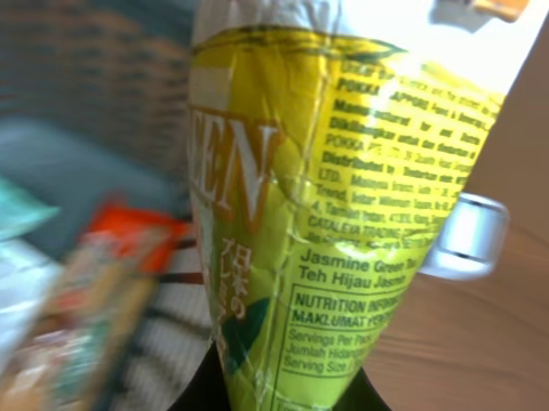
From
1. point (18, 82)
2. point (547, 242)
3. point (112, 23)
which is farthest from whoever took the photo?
point (547, 242)

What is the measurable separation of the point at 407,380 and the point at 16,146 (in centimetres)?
57.3

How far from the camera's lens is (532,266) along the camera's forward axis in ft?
2.215

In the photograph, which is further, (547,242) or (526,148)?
(547,242)

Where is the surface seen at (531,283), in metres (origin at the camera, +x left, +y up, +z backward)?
(-0.462, -0.141, -0.665)

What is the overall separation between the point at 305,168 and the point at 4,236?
380 millimetres

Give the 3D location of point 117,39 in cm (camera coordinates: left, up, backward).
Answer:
(10.3, 10.9, -24.1)

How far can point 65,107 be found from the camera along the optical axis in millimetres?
342

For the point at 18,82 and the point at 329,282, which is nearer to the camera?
the point at 329,282

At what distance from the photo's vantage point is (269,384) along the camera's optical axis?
0.199ft

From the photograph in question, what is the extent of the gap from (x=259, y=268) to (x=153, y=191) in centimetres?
38.6

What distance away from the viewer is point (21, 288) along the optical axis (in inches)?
13.14

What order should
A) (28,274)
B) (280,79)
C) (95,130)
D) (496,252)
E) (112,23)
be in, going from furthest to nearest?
1. (496,252)
2. (95,130)
3. (28,274)
4. (112,23)
5. (280,79)

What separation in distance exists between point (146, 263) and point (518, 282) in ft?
2.074

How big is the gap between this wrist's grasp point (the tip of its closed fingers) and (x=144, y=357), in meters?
0.299

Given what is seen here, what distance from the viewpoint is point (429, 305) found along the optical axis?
571mm

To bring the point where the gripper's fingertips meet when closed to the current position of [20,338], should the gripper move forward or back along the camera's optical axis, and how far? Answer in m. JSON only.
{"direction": "forward", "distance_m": 0.227}

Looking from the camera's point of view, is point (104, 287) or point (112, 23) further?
point (104, 287)

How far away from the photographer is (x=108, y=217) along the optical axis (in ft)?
1.273

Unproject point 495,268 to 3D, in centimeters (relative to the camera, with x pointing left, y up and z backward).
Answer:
(-38.2, -11.0, -63.9)

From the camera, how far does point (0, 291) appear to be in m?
0.326

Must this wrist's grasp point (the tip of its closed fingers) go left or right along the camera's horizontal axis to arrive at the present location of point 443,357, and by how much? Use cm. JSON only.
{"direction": "right", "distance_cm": 25.8}

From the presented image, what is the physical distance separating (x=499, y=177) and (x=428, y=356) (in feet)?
0.961

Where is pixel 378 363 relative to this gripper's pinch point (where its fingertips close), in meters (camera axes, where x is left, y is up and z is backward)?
(-0.147, -0.188, -0.423)

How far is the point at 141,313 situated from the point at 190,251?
0.076m

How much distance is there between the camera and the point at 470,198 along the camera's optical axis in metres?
0.524

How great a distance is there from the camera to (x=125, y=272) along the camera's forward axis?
365mm
